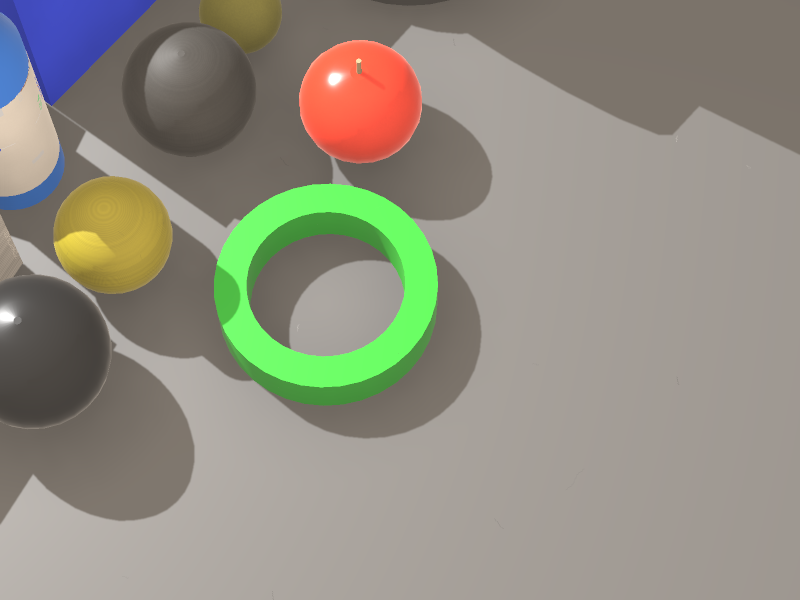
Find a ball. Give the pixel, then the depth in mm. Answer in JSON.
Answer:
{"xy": [49, 351], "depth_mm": 777}

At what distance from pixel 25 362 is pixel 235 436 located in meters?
0.11

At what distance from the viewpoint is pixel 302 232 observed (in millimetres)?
867

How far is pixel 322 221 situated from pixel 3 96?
166 mm

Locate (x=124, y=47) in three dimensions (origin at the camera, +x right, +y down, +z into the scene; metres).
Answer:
(-0.145, -0.133, 0.919)

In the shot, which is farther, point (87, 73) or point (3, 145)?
point (87, 73)

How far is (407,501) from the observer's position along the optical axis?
816mm

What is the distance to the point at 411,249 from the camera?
2.766 ft

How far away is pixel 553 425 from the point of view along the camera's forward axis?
831mm

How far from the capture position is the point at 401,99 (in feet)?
2.79

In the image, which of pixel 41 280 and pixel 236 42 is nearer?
pixel 41 280

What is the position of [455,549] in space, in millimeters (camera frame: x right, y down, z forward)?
(26, 115, 807)

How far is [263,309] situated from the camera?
33.74 inches

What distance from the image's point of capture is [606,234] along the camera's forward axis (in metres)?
0.87

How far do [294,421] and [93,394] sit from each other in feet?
0.32

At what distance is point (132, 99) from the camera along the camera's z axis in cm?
84.9

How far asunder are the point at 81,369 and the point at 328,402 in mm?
120

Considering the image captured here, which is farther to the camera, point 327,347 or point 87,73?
point 87,73
